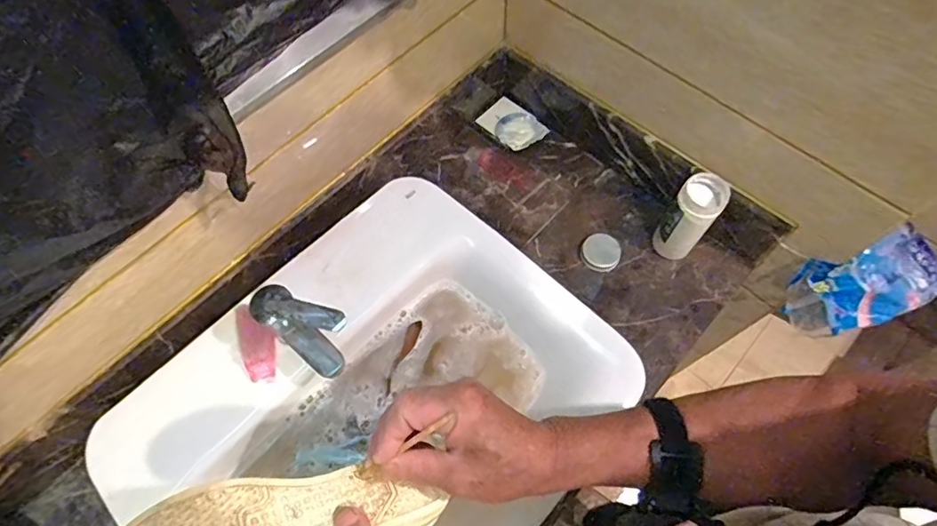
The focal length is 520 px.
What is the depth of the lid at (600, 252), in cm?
79.5
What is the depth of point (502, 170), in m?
0.874
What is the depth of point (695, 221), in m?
0.714
